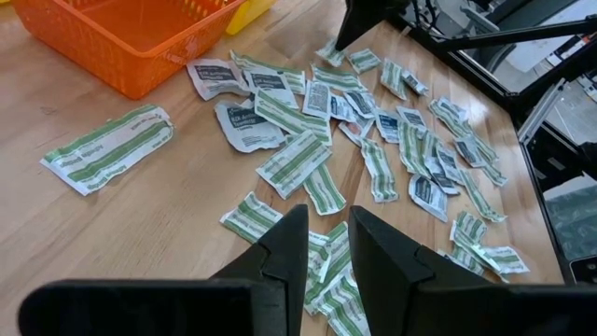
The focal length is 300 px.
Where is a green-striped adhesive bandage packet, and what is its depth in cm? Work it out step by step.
Location: (98, 157)
Edge pixels: (59, 178), (169, 121)
Size in pixels = √((169 − 59)² + (178 − 121)²) = 124 px
Physical size ≈ 8.2 cm
Depth = focal length × physical size ÷ size in pixels = 300 × 8.2 ÷ 124 = 19.8 cm
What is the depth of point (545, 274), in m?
0.378
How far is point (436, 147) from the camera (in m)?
0.418
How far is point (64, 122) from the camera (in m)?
0.199
